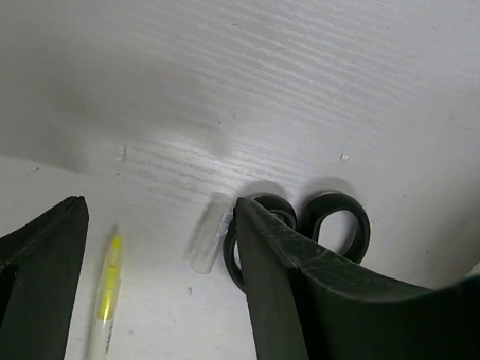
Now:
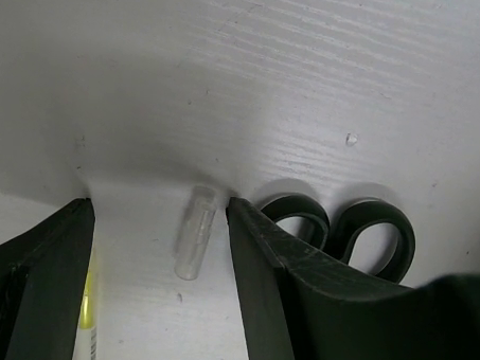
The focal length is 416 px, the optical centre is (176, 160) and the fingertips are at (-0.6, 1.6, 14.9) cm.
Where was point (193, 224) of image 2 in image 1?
[210, 225]
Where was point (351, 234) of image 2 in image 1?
[315, 221]
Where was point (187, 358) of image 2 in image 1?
[189, 347]
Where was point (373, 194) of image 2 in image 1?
[335, 187]
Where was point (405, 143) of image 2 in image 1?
[380, 158]
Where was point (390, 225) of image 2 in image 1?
[348, 212]
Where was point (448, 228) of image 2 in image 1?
[408, 226]
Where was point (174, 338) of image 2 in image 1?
[180, 328]
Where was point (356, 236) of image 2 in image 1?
[320, 223]
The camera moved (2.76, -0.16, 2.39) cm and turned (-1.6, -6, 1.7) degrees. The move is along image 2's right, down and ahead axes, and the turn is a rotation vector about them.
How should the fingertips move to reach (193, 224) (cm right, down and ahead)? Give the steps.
Same point in image 1: (210, 225)
Lens distortion: small
Corrected for the turn = (210, 225) rotated by (1.6, 6, -1.7) degrees = (256, 212)
Disparity in x = 256 - 193 = 63 px
Pixels from centre = 256 - 176 = 80 px
Depth = (focal length * move right - pixels from centre * move ahead) / disparity = (416 * 2.76 - 80 * 2.39) / 63 = (1148.16 - 191.2) / 63 = 956.96 / 63 = 15.2 cm
Right of the camera = (x - centre x) * depth / focal length = (193 - 176) * 15.2 / 416 = 0.6 cm
Down from the camera = (y - centre y) * depth / focal length = (224 - 160) * 15.2 / 416 = 2.3 cm
From the fingertips = (right, down, depth) - fingertips = (0.6, 2.3, 15.2) - (-0.6, 1.6, 14.9) = (1.2, 0.7, 0.3) cm
Would the fingertips close on that exact spot? yes
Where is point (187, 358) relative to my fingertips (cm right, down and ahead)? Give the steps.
Same point in image 1: (189, 347)
Lens distortion: small
Corrected for the turn = (189, 347) rotated by (1.6, 6, -1.7) degrees = (238, 334)
Disparity in x = 238 - 187 = 51 px
Pixels from centre = 238 - 176 = 62 px
Depth = (focal length * move right - pixels from centre * move ahead) / disparity = (416 * 2.76 - 62 * 2.39) / 51 = (1148.16 - 148.18) / 51 = 999.98 / 51 = 19.6 cm
Right of the camera = (x - centre x) * depth / focal length = (187 - 176) * 19.6 / 416 = 0.5 cm
Down from the camera = (y - centre y) * depth / focal length = (358 - 160) * 19.6 / 416 = 9.3 cm
From the fingertips = (right, down, depth) - fingertips = (0.5, 9.3, 19.6) - (-0.6, 1.6, 14.9) = (1.1, 7.7, 4.7) cm
Would the fingertips close on that exact spot? no
